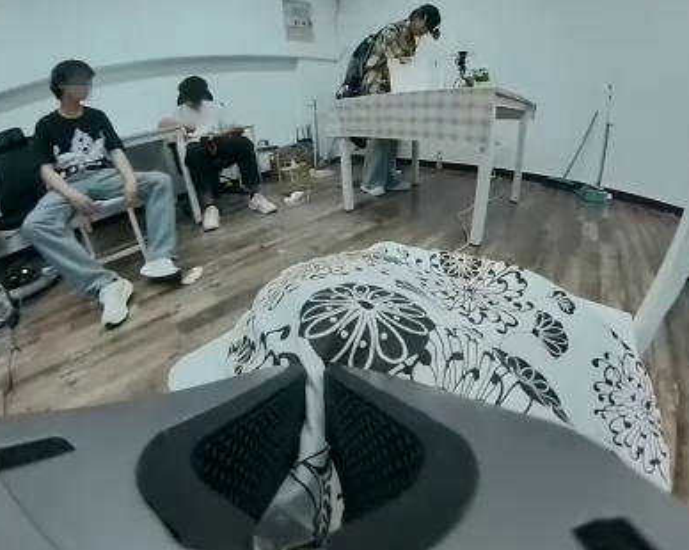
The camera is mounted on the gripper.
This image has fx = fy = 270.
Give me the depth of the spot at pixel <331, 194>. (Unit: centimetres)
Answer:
From where the picture was taken, the spot at pixel <331, 194> is about 225.5 cm away.
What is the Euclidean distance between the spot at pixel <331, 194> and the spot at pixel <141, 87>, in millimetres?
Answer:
The real-world distance between the spot at pixel <331, 194> and the spot at pixel <141, 87> is approximately 2112 mm.
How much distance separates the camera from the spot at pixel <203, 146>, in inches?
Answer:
Seen from the camera, the spot at pixel <203, 146> lies at a depth of 65.4 in.
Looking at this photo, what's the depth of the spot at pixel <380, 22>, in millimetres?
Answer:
From where the picture was taken, the spot at pixel <380, 22> is about 2332 mm away.
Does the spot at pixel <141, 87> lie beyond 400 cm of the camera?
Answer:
no
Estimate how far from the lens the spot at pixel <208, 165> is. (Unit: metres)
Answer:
From the lens, the spot at pixel <208, 165> is about 1.696 m away.
